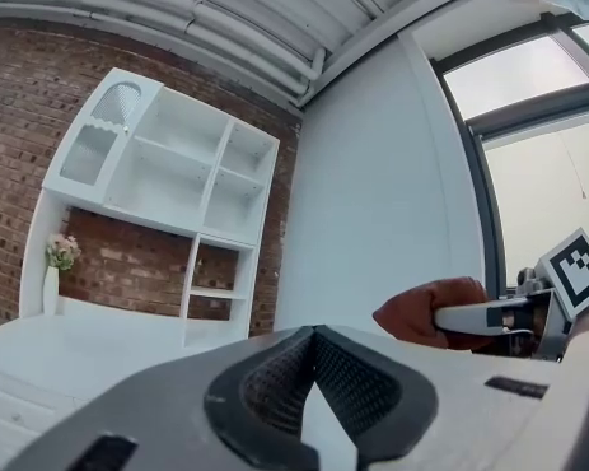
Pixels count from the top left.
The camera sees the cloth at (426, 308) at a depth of 0.186 meters.
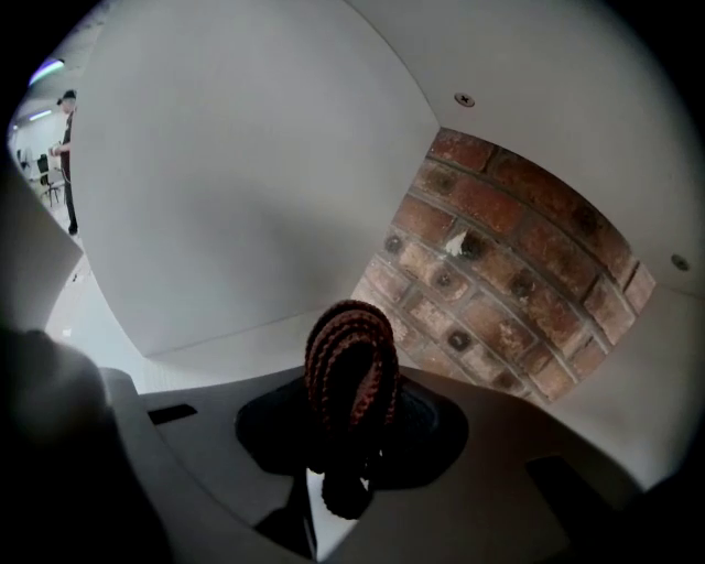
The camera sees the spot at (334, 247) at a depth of 0.149 meters.
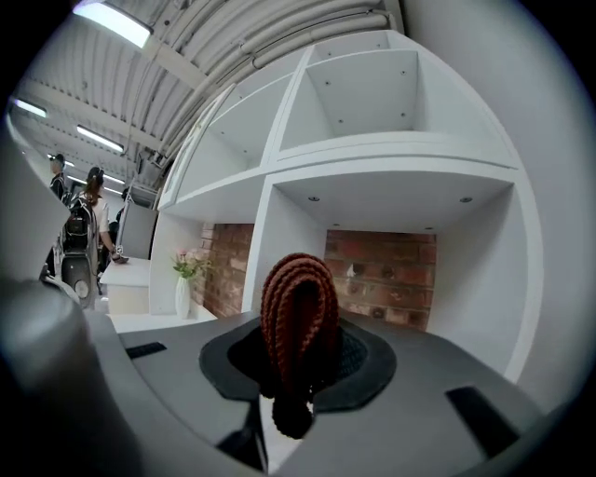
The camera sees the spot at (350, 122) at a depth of 0.350 meters.
